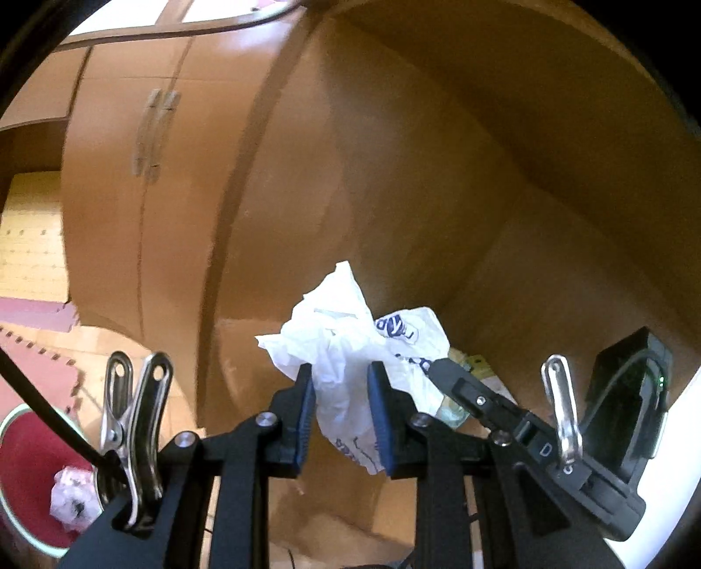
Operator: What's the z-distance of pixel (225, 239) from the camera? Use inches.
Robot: Somewhere near 9in.
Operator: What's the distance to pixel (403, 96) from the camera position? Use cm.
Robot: I'd say 18cm.
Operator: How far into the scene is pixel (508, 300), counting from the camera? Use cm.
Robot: About 36cm.
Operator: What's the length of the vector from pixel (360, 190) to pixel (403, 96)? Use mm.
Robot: They're about 98mm apart.
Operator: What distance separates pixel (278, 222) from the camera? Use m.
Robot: Roughly 0.22m.
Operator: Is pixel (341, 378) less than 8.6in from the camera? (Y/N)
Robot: Y
